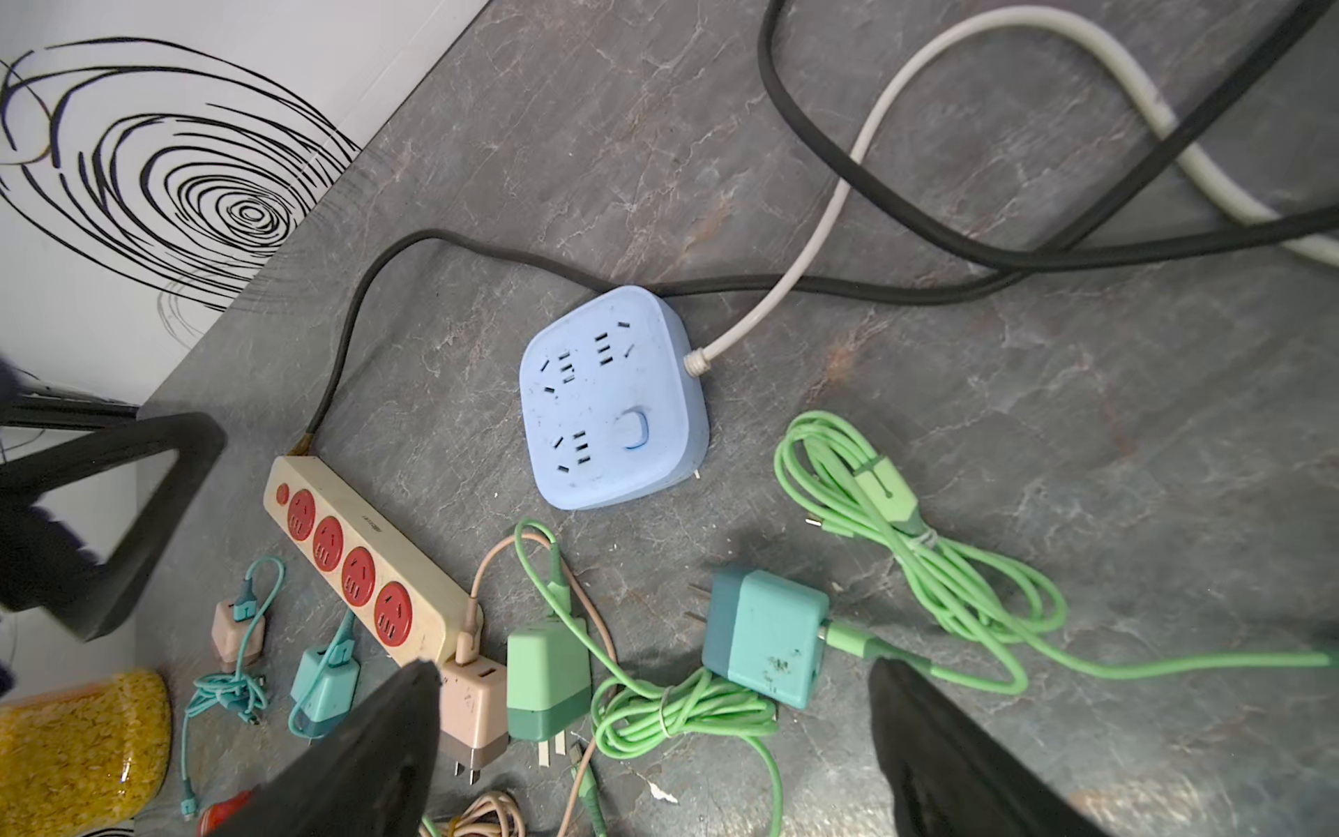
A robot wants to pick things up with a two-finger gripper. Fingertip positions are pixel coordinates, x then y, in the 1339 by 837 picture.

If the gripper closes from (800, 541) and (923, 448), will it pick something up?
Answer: Yes

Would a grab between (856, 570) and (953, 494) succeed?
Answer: Yes

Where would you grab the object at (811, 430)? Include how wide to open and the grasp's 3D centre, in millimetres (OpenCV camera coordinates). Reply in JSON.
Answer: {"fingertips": [[862, 571], [953, 492]], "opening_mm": 46, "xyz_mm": [103, 44, 191]}

